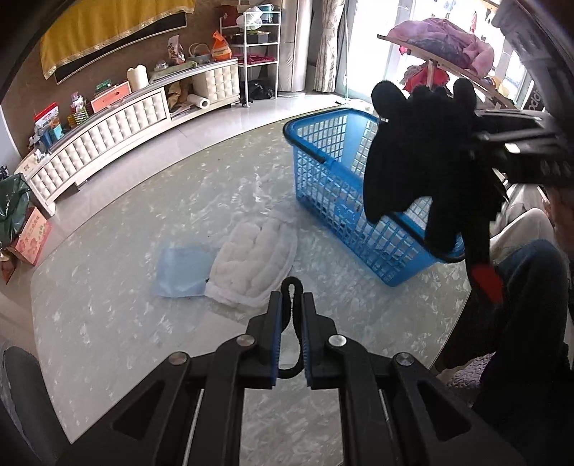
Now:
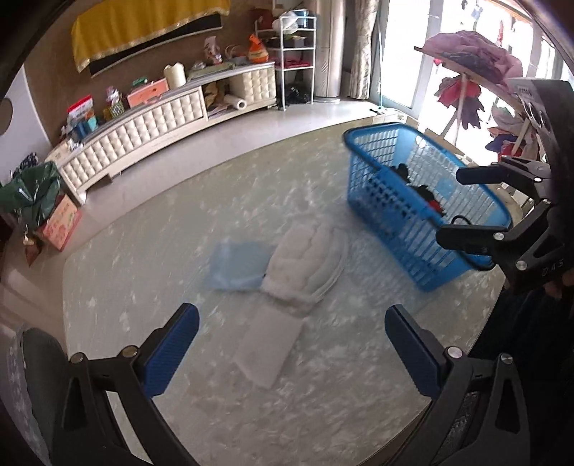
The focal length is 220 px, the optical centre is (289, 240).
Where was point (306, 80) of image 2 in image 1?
[271, 76]
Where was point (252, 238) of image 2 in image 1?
[197, 241]
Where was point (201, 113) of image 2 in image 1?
[164, 114]
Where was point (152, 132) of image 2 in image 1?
[116, 137]
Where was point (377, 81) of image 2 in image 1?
[343, 73]
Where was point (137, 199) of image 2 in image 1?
[103, 206]
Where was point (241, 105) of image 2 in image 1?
[204, 103]
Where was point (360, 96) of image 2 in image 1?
[325, 89]
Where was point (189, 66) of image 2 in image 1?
[151, 67]
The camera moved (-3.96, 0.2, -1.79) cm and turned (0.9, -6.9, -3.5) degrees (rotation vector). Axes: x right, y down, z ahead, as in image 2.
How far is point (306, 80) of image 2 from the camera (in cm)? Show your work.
Match in image 1: (271, 76)
Lens distortion: too large to triangulate
Depth by eye ≈ 153.2 cm
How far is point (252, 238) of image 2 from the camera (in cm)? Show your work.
Match in image 1: (197, 241)
Lens distortion: too large to triangulate
Depth by eye ≈ 33.4 cm
